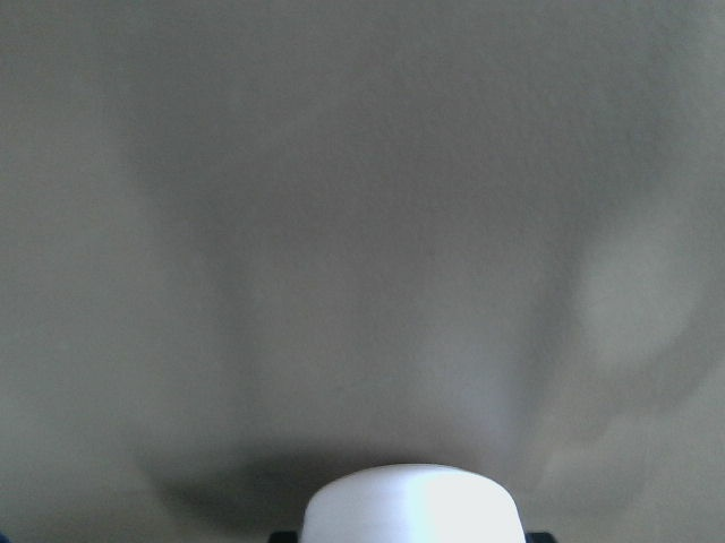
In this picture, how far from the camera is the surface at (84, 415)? approx. 13.9 centimetres
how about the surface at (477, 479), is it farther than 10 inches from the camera nope
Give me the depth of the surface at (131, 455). approx. 15.1 centimetres
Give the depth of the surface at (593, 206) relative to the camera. approx. 8.7 centimetres
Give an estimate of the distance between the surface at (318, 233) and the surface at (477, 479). approx. 8.1 centimetres
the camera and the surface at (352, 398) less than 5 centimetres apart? nope
